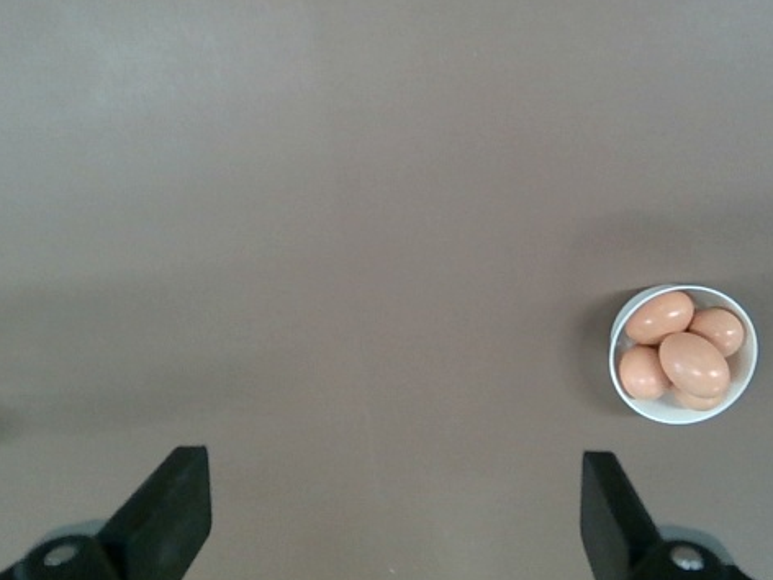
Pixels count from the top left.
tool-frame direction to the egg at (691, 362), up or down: down
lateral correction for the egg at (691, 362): right
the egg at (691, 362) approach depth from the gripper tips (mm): 310
